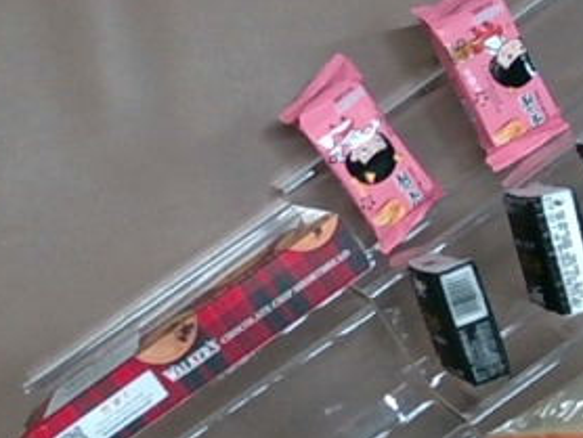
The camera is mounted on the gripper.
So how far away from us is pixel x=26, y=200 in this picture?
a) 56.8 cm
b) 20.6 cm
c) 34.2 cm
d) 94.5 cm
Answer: a
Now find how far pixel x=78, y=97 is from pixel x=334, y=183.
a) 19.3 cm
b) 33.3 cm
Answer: a
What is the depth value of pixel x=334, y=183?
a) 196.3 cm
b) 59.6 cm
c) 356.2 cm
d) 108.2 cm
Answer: b
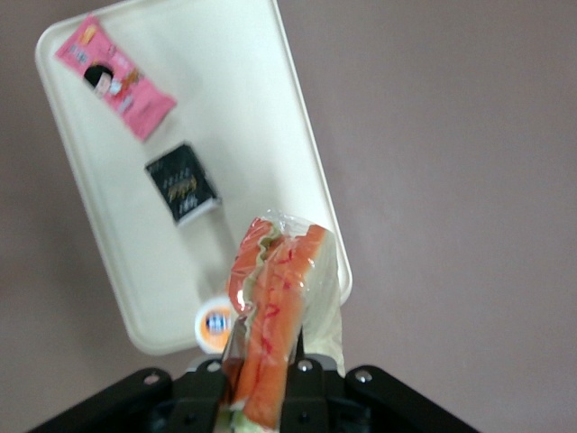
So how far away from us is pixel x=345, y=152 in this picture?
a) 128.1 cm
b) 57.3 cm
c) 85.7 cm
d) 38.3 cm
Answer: d
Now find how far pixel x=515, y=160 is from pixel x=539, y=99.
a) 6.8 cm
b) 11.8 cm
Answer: a
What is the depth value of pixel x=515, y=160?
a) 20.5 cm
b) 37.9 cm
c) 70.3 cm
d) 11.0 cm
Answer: b
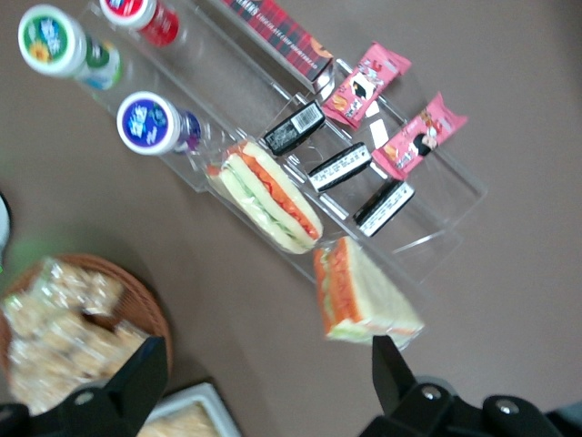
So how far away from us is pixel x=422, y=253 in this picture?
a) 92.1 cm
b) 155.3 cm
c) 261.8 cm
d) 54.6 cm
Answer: d
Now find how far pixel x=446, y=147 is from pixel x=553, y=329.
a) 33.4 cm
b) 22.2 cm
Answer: a
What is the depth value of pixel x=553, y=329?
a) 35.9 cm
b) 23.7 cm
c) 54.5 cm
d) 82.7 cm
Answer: c
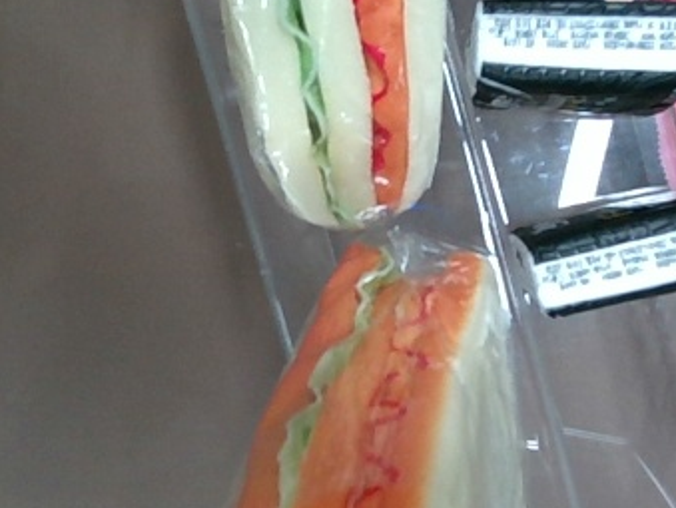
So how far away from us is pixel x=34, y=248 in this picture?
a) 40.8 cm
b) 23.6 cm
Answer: a
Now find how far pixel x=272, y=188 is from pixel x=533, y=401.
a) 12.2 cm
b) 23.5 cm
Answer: b
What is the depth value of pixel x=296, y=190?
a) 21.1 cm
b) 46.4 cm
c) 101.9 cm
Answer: a
